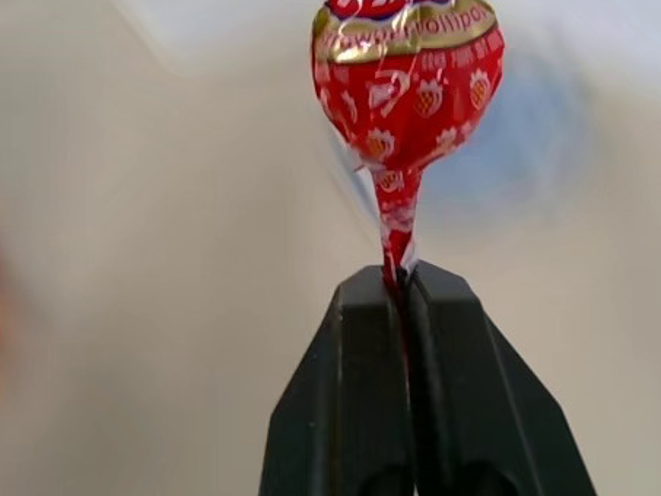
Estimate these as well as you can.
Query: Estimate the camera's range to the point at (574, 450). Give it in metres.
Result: 0.061 metres
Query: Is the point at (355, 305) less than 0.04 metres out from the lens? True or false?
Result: False
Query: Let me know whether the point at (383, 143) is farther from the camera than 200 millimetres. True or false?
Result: False
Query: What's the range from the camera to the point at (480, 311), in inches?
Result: 3.0 inches
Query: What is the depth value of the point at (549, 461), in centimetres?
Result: 5.9 centimetres
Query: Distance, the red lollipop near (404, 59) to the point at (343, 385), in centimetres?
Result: 4.5 centimetres
